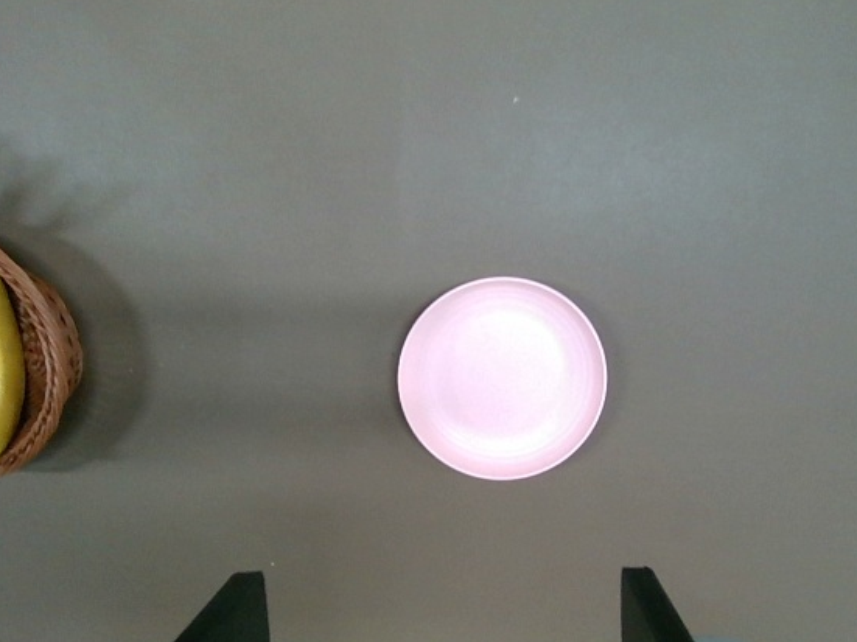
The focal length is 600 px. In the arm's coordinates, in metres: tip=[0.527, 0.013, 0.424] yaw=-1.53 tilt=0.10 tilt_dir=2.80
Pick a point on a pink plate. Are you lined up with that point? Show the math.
Pink plate: at (503, 358)
Going straight down, the gripper lands at: (484, 333)
Gap right in the picture ≈ 0.018 m
Gap up in the picture ≈ -0.025 m
Picture right, in the arm's axes = (cos(yaw), sin(yaw)) = (cos(-1.53), sin(-1.53)) = (0.041, -0.999)
Picture up, in the arm's axes = (-sin(yaw), cos(yaw)) = (0.999, 0.041)
Move = gap right × picture right + gap up × picture up = 0.018 × (0.041, -0.999) + (-0.025) × (0.999, 0.041) = (-0.024, -0.019) m
Target = tip + move = (0.527, 0.013) + (-0.024, -0.019) = (0.503, -0.006) m
Length of the move = √((-0.024)² + (-0.019)²) = 0.031 m
Lined up (within 0.02 m)? 0.031 ≥ 0.02, so no
